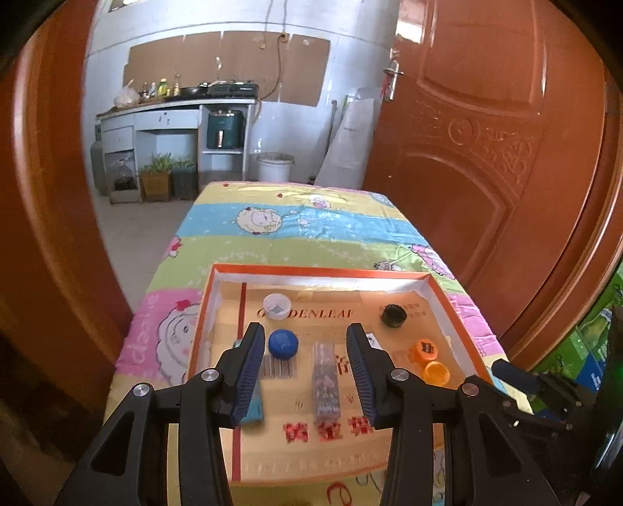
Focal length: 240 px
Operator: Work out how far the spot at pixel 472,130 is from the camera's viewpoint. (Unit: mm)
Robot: Estimated at 490mm.
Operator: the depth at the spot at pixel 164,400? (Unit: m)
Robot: That's 0.064m.
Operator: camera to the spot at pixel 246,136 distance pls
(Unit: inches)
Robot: Roughly 56.2in.
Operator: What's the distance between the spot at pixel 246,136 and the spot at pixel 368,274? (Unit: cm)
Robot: Around 151.8cm, point to point.
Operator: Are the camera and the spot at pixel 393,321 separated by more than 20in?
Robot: no
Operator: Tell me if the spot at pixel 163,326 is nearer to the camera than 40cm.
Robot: yes
